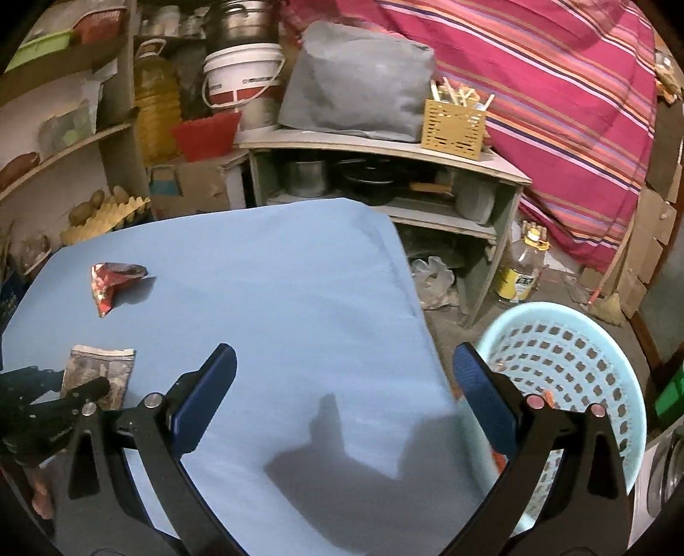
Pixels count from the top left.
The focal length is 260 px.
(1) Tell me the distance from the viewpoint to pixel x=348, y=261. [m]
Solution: Close to 0.31 metres.
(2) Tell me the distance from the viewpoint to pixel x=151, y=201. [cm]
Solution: Estimated at 68 centimetres.
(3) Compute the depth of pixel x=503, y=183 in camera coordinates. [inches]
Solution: About 23 inches from the camera.
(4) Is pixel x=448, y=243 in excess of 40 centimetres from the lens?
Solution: Yep
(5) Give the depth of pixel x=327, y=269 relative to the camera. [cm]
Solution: 29 centimetres or so.
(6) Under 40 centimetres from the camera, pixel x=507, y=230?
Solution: Nope
